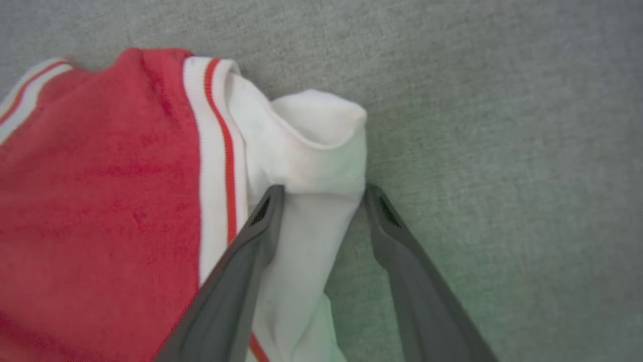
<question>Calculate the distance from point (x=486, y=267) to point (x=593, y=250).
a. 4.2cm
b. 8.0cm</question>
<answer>a</answer>
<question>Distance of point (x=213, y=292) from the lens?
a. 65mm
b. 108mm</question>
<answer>a</answer>
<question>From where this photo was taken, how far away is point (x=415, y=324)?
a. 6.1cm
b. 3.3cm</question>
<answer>a</answer>
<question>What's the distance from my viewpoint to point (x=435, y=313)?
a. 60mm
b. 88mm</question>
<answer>a</answer>
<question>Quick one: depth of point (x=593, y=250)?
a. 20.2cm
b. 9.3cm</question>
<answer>b</answer>
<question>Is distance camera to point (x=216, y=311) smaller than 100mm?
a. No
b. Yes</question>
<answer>b</answer>
